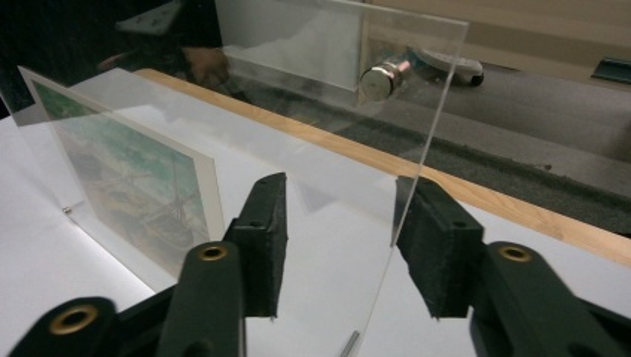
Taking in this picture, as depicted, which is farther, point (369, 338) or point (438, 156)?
point (438, 156)

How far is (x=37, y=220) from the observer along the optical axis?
333 millimetres

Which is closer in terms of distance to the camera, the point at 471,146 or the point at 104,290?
the point at 104,290

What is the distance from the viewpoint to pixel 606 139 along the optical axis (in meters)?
1.299

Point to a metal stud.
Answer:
(378, 81)

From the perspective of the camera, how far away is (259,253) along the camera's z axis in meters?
0.074

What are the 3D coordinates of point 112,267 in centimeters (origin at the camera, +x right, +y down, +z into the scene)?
(-18.5, 8.1, 29.3)

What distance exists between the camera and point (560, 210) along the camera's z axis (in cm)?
106.4

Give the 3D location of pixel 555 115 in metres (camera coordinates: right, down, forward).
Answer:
(1.070, -0.280, 1.426)

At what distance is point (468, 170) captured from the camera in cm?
120.3

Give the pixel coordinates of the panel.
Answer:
(320, 112)

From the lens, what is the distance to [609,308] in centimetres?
25.4

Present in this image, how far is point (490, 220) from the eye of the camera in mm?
315

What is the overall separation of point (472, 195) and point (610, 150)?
52.39 inches

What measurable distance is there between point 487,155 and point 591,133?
0.490m

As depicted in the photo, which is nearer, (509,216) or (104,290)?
(104,290)

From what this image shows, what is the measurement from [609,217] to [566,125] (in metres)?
0.499

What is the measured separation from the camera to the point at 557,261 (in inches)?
11.16

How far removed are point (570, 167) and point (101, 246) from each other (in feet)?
4.798
